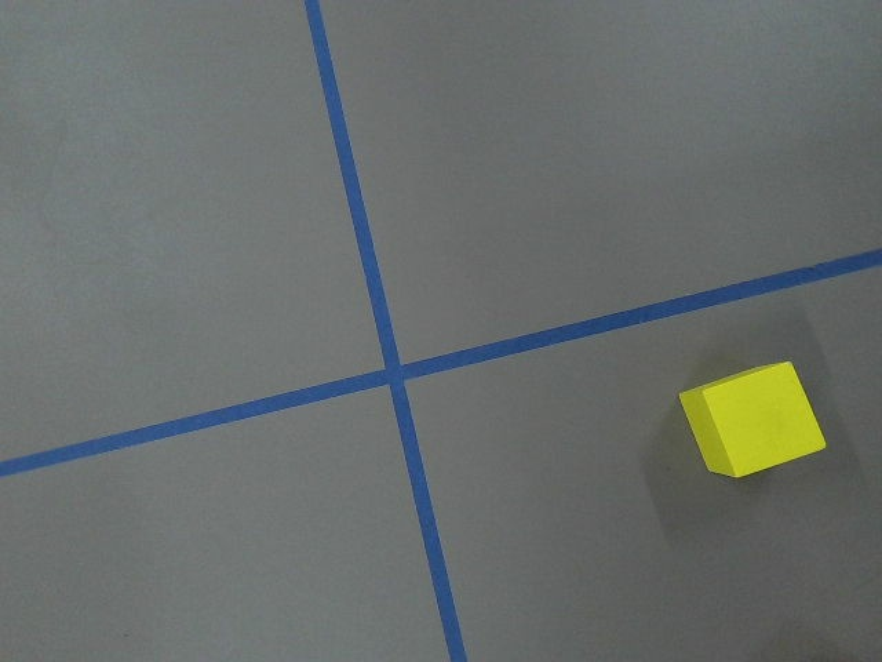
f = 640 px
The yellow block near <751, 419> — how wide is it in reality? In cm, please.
Approx. 6.5 cm.
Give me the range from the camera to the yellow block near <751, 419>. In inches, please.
Approx. 13.6 in.
